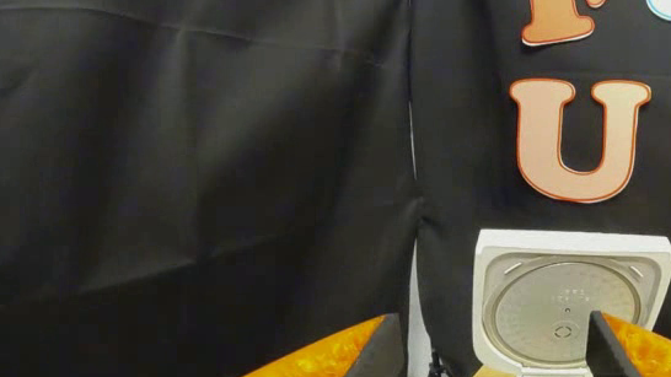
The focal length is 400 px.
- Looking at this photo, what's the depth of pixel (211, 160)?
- 62.5cm
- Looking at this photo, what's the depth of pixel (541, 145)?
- 80.6cm
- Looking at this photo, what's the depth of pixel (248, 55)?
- 65.8cm
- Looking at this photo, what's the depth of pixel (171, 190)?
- 57.3cm
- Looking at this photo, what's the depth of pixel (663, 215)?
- 60.6cm
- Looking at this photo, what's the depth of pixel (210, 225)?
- 63.4cm
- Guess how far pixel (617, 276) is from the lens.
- 35.0cm
